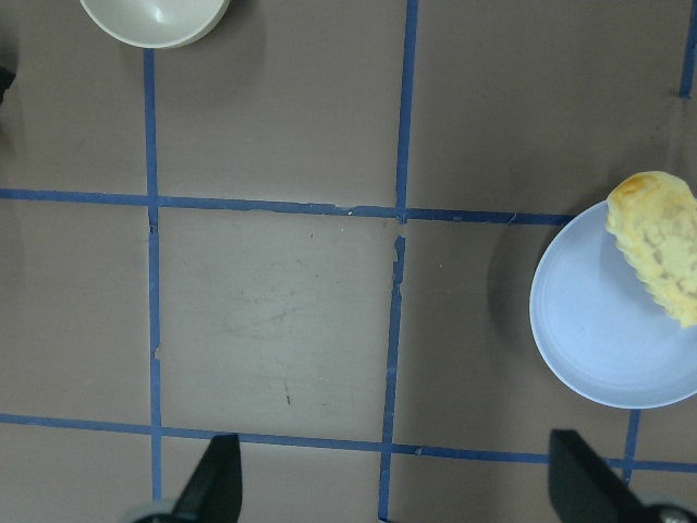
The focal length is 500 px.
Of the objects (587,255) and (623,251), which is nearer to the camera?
(623,251)

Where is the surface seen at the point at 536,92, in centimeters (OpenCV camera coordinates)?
(16.6, -15.4, 45.2)

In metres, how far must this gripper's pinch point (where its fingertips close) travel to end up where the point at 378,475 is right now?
0.397

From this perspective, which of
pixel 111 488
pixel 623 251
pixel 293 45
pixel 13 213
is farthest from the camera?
pixel 111 488

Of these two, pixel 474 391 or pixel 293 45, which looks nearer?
pixel 293 45

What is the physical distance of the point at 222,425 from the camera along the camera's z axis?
1.718 feet

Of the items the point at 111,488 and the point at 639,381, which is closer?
the point at 639,381

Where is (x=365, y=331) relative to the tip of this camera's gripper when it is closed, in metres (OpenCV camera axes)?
(0.001, 0.010, 0.338)

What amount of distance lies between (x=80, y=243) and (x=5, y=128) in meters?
0.129

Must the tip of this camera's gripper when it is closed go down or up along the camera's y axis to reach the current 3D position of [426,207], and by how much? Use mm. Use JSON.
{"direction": "up", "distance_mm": 110}

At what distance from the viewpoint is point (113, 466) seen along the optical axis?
1.769 ft

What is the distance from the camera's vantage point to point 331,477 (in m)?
0.526

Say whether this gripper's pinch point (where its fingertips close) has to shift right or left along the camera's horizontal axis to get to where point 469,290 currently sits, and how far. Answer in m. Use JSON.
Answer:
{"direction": "right", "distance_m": 0.101}

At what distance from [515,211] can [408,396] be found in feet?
0.681

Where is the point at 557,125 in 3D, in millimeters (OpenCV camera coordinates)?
(186, -124, 456)

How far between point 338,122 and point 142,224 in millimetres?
215

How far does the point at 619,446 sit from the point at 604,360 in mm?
93

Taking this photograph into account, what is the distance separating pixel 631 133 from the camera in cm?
45.4

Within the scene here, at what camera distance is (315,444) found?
52.1 cm

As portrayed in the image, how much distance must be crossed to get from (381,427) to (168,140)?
351mm

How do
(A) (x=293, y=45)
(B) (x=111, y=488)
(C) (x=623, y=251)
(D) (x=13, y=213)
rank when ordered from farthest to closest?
1. (B) (x=111, y=488)
2. (D) (x=13, y=213)
3. (A) (x=293, y=45)
4. (C) (x=623, y=251)

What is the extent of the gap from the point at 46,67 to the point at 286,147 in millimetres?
239

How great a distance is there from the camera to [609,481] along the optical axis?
11.5 centimetres

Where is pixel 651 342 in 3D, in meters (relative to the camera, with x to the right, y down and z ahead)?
(0.287, 0.076, 0.481)

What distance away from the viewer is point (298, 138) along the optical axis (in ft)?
1.545

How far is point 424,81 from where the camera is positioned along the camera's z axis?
456mm

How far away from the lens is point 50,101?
478 mm
